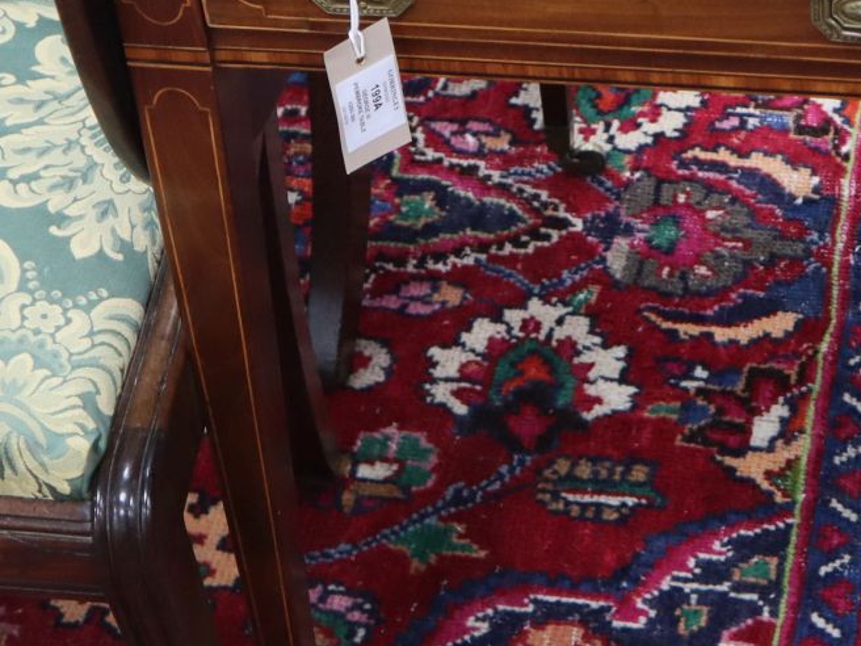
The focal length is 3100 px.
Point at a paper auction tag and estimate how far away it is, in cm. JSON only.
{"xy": [366, 95], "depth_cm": 154.8}
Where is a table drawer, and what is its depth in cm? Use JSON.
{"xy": [650, 1], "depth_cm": 152.4}
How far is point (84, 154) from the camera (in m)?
1.734
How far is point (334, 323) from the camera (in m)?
2.185
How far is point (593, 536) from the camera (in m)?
2.079
